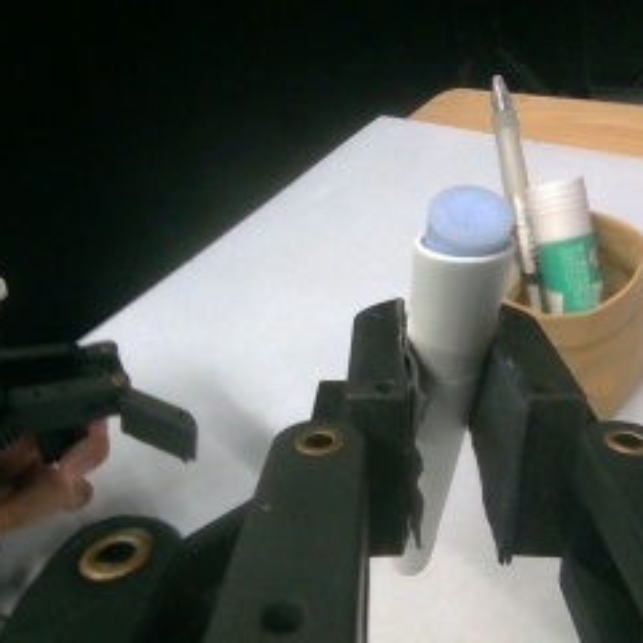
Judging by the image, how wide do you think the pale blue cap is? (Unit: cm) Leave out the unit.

1

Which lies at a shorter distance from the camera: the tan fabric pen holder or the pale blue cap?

pale blue cap

